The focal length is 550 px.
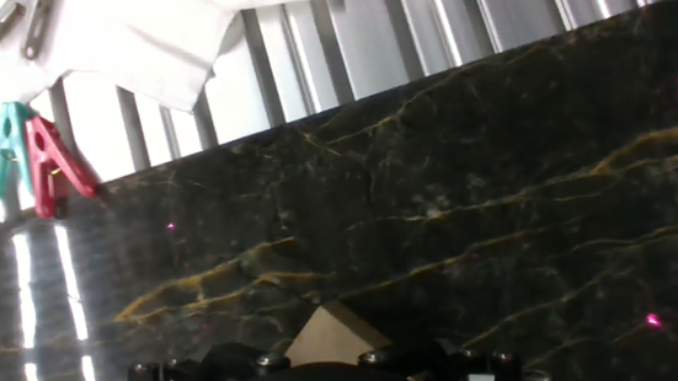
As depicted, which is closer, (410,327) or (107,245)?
(410,327)

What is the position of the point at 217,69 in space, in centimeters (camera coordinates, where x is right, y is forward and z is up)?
(-6.9, 31.3, 6.8)

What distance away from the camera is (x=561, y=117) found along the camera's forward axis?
287 millimetres

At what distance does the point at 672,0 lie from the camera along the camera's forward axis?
289 millimetres

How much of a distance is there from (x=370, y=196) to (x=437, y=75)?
7.4 cm

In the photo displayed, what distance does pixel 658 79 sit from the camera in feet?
0.932

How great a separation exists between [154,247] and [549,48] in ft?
0.771

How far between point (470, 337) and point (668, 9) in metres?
0.197

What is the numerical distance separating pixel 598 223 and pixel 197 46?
23.2 centimetres

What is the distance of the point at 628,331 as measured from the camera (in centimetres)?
26.9

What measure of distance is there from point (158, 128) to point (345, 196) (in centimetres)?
11.3

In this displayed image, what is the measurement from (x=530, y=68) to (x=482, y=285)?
116 millimetres

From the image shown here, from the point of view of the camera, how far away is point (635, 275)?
0.892ft

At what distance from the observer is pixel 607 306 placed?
0.271m

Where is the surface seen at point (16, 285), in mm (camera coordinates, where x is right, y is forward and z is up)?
(-178, 306, -53)

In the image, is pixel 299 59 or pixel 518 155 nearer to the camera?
pixel 518 155

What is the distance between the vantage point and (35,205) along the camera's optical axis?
300 mm

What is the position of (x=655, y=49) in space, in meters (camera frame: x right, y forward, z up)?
(0.161, 0.286, 0.072)

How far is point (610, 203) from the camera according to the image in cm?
27.8

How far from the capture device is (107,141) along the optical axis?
1.029 ft

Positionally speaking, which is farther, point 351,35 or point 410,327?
point 351,35
